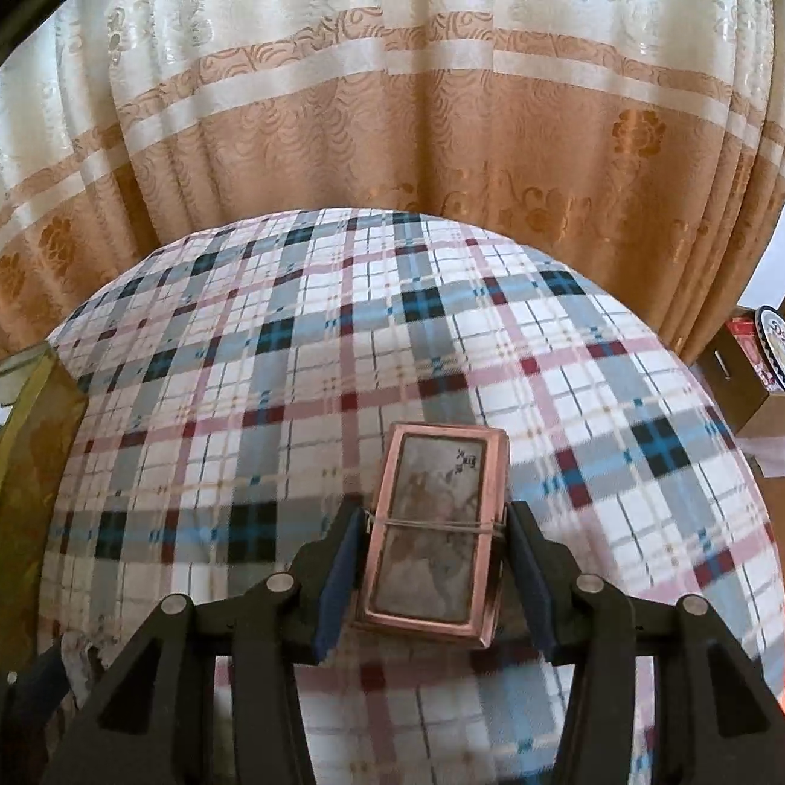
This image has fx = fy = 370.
measured depth of the copper-framed rectangular box ... 5 in.
